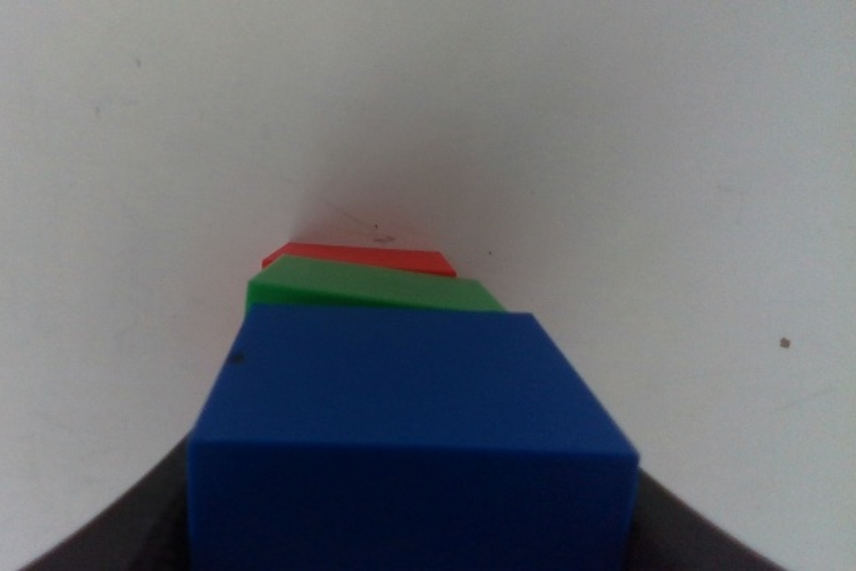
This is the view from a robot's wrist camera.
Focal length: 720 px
1. How does the arm need to move the fingertips, in the gripper frame, to reach the green cube near column 373, row 289, in cm?
0.2cm left, 1.6cm up and 4.4cm forward
2. In the hand cam, gripper up or down to aim squarely at the blue cube near column 406, row 444?
(a) up (b) down
(a) up
